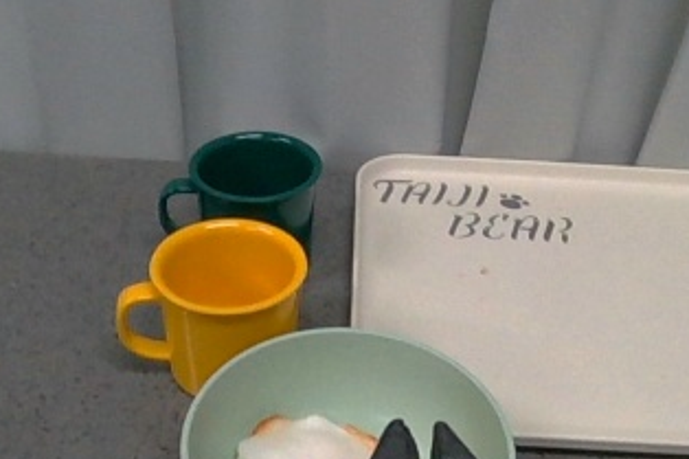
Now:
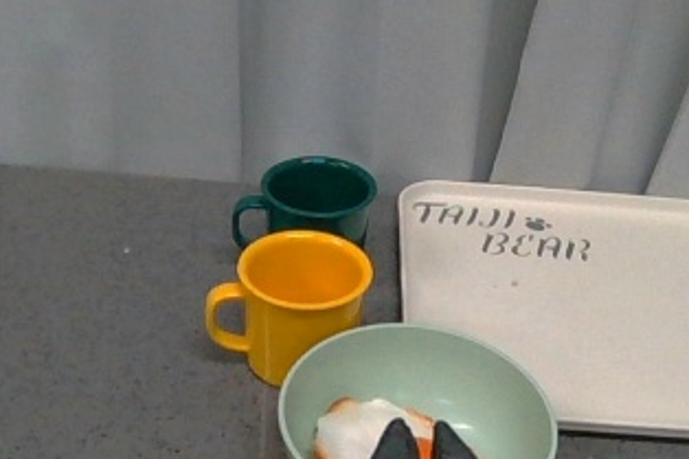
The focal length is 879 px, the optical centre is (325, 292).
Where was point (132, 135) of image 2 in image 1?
[61, 111]
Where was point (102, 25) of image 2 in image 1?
out of view
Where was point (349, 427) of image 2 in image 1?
[276, 452]
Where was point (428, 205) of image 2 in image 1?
[391, 182]
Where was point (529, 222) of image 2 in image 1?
[504, 200]
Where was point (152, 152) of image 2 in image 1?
[84, 130]
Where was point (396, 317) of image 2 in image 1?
[342, 314]
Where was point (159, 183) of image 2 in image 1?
[92, 164]
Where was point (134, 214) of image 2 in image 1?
[62, 200]
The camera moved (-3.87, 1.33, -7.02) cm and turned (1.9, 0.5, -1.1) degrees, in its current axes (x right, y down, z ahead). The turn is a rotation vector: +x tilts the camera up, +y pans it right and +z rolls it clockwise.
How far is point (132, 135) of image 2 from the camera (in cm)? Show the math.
Match in image 1: (61, 111)
Lens distortion: small
With the camera's turn undone = (61, 111) rotated by (-1.9, -0.5, 1.1) degrees = (58, 136)
Parallax in x = 58 - 132 = -74 px
Pixels from centre = 58 - 325 = -267 px
Depth = (focal length * move right - pixels from centre * move ahead) / parallax = (879 * (-3.87) - (-267) * (-7.02)) / (-74) = (-3401.73 - 1874.34) / (-74) = -5276.07 / (-74) = 71.3 cm
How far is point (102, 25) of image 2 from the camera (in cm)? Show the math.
Match in image 1: out of view, so can't triangulate
Estimated depth ~ 64.7 cm
